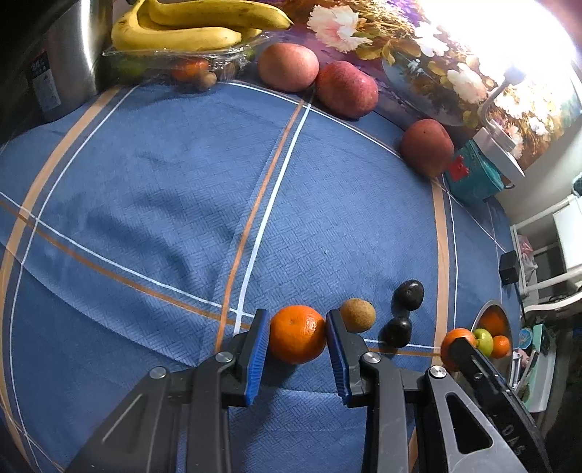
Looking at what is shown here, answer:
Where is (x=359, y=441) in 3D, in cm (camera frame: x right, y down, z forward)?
(5.5, 15.8, 13.5)

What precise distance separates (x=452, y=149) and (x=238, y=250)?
28.9cm

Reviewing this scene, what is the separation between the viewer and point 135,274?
0.391ft

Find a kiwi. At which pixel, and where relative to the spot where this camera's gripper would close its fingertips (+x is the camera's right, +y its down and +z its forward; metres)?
(358, 314), offset (0.043, 0.005, 0.013)

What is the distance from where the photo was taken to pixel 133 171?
134 mm

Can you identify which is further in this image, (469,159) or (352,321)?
(469,159)

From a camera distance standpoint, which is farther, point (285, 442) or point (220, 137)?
point (220, 137)

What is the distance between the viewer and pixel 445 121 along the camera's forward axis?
24.9 cm

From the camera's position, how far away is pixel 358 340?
90 mm

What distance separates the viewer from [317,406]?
0.135 m

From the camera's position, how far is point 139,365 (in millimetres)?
104

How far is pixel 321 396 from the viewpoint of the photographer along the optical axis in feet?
0.456

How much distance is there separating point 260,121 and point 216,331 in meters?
0.189

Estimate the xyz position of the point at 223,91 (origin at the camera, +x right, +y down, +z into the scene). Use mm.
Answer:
(-78, -178, 185)

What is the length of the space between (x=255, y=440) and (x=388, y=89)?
42.3cm

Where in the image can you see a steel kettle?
(69, 54)

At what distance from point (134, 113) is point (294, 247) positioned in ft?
0.692

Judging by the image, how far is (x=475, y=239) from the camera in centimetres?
27.9

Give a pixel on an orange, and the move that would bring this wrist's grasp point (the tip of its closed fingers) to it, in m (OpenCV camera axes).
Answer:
[297, 334], offset (0.002, 0.007, -0.016)

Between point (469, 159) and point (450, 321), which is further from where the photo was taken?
point (469, 159)
